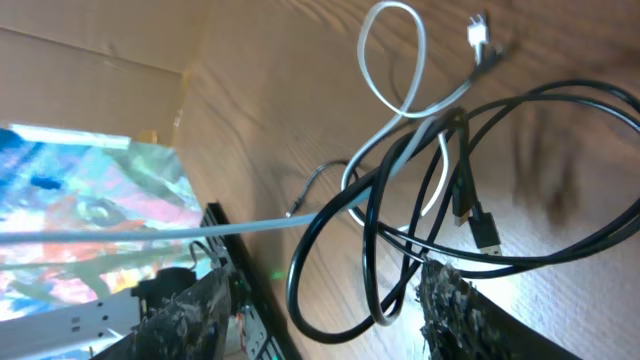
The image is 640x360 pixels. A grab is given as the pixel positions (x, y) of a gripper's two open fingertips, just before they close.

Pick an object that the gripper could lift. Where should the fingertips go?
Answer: [[361, 259], [429, 327]]

